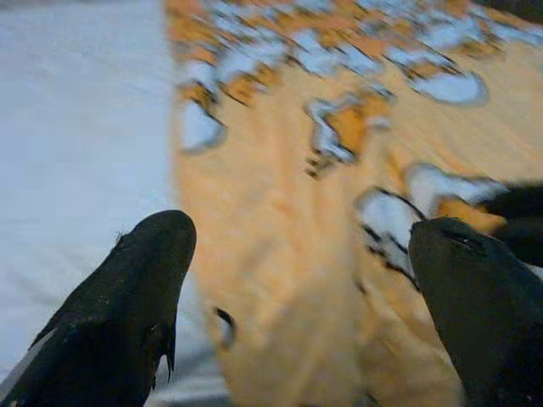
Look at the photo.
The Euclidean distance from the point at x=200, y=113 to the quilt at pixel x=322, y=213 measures 24.8 cm.
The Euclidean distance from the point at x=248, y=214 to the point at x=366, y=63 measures 43.6 cm.
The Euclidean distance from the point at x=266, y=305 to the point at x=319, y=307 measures 5.0 cm.
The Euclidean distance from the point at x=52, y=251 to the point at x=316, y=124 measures 34.2 cm.
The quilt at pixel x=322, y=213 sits 35.8 cm from the camera.
